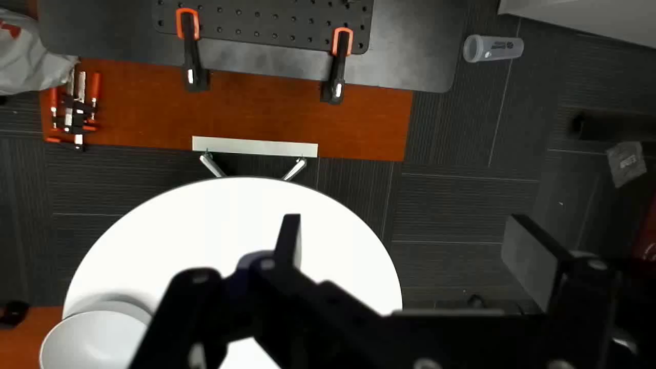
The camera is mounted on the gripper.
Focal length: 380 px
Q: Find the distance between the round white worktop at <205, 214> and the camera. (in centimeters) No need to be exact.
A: Around 62 cm
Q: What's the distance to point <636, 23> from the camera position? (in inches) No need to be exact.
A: Around 46 in
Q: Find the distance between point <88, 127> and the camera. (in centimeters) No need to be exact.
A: Around 114 cm
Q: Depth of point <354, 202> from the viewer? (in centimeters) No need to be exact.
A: Around 143 cm
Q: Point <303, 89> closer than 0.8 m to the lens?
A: Nope
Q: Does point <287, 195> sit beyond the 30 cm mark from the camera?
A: Yep
